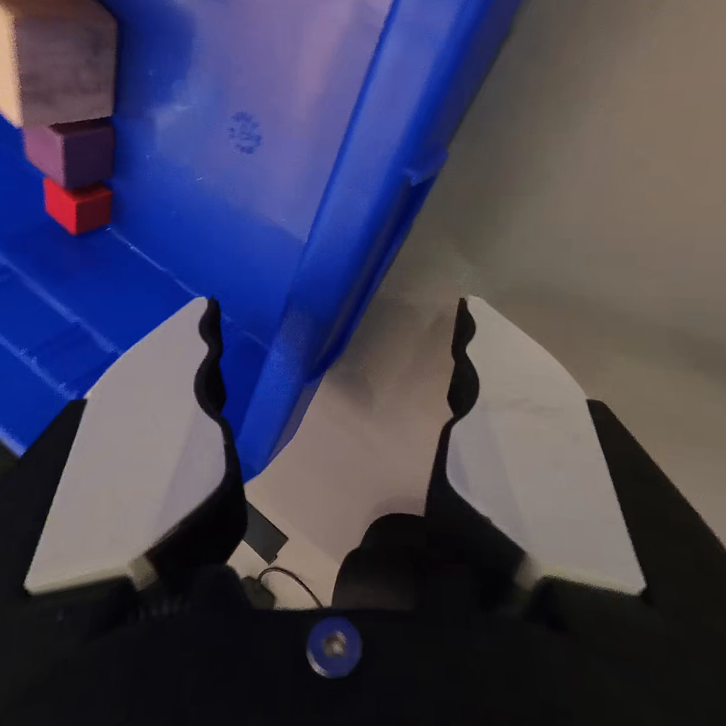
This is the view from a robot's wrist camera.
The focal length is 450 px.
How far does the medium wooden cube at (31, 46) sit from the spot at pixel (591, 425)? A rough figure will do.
199mm.
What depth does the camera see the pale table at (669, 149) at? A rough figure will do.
111mm.
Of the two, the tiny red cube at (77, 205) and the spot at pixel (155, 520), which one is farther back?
The tiny red cube at (77, 205).
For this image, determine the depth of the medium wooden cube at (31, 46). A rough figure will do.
136mm.
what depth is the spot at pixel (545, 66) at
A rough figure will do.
112mm.
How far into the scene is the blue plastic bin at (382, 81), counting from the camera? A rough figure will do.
84mm.
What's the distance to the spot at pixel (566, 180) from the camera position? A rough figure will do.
125mm.
